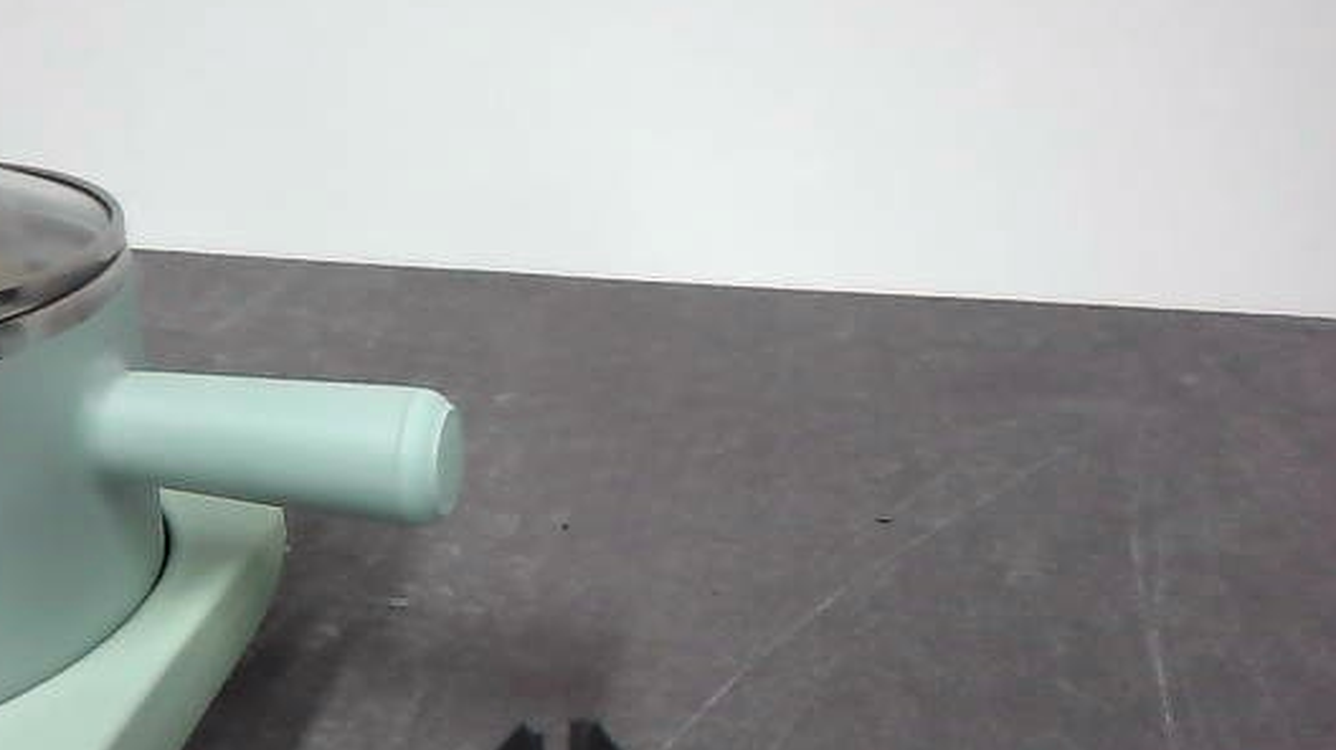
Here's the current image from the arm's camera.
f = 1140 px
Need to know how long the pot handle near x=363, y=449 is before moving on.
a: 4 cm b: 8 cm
b
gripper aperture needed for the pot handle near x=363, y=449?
3 cm
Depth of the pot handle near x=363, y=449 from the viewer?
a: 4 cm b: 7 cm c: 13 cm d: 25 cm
d
